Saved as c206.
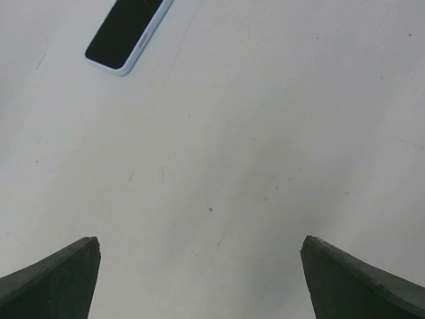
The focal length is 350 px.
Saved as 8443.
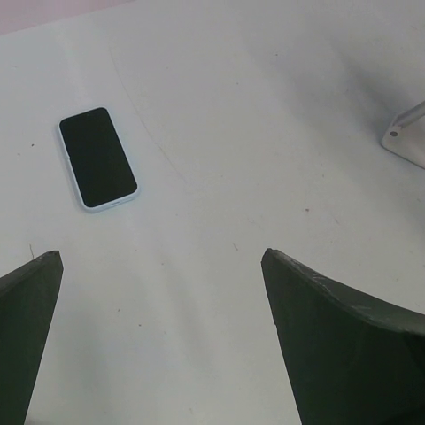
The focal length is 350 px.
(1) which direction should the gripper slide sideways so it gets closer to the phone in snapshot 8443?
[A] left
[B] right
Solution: A
